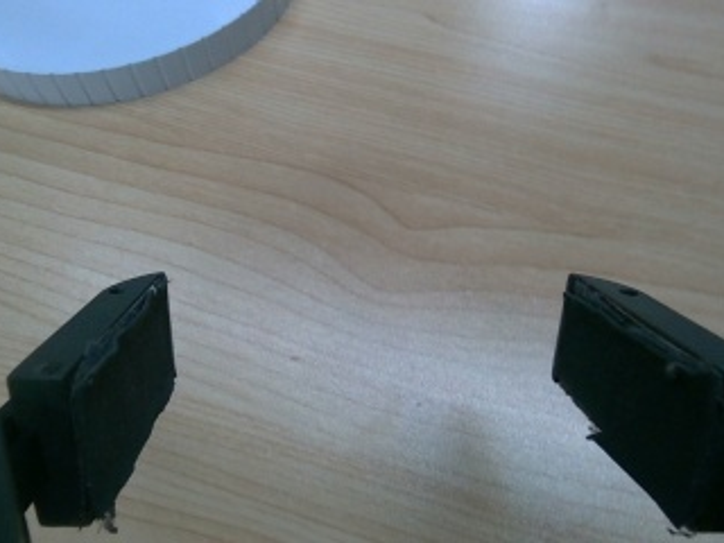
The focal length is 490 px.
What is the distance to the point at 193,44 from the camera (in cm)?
18.6

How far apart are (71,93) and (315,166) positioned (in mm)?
103

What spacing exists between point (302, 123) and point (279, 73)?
30 millimetres

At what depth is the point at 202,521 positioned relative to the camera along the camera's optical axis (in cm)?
12.0

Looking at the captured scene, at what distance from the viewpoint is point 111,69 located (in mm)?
179

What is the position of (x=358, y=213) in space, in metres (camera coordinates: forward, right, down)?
(0.166, -0.002, -0.019)

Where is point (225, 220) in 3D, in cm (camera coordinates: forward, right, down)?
(16.4, -4.7, -1.7)

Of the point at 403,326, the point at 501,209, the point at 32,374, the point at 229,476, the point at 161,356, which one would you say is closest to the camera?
the point at 32,374

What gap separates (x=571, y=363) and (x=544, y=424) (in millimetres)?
49

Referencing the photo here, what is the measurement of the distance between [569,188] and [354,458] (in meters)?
0.12

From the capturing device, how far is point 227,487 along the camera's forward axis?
125 mm

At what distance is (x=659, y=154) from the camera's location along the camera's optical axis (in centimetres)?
18.2

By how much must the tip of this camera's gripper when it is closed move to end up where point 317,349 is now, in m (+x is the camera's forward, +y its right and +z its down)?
(0.030, -0.012, 0.014)

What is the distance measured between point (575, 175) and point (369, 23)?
0.11 meters

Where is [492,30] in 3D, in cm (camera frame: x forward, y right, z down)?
(21.3, 5.5, -10.2)

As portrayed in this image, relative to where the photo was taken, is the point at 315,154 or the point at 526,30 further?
the point at 526,30

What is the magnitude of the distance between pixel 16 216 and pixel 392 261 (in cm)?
13.2

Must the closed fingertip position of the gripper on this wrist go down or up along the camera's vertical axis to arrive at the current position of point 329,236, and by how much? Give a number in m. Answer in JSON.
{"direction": "up", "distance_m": 0.020}

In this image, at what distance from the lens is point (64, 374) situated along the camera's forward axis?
0.06m

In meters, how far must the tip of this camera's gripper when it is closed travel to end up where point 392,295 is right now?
0.04

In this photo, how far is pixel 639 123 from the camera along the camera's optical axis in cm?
18.9

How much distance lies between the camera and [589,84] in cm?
19.8

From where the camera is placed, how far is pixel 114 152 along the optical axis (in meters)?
0.18

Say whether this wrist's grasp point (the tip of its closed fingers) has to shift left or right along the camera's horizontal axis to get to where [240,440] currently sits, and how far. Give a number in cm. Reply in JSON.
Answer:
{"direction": "left", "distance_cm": 3.2}

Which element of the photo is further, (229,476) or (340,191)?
(340,191)

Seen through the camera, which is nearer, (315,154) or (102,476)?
(102,476)

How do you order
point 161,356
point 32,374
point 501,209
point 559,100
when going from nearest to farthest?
point 32,374 < point 161,356 < point 501,209 < point 559,100
